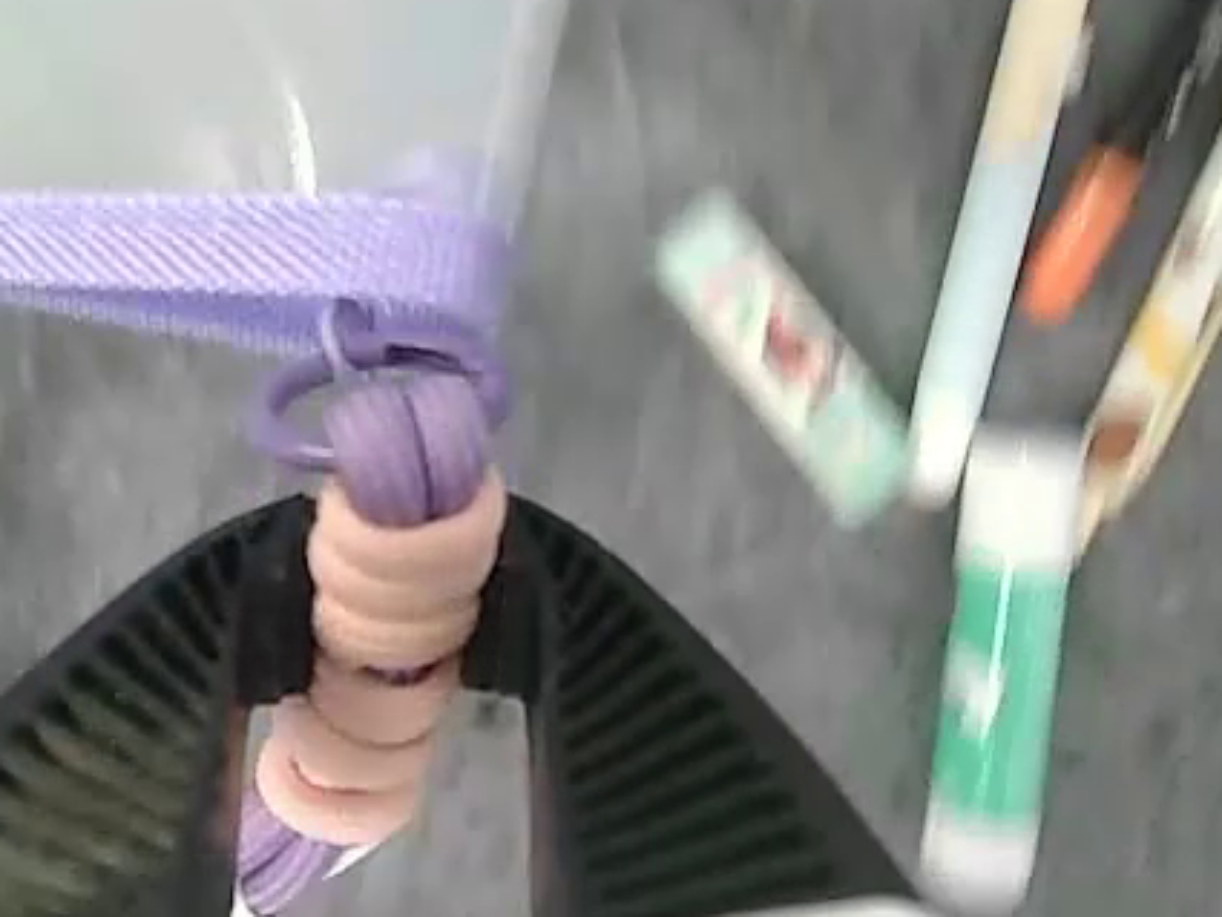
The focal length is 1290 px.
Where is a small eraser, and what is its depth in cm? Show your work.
Pixel: (737, 294)
Endpoints: (682, 219), (893, 498)
Apparent size = √((893 − 682)² + (498 − 219)²) = 350 px
True size ≈ 6.9 cm
Depth = focal length × true size / apparent size = 1290 × 6.9 / 350 = 25.4 cm
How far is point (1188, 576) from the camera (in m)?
0.25
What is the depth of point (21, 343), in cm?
25.7
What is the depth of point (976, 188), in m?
0.25
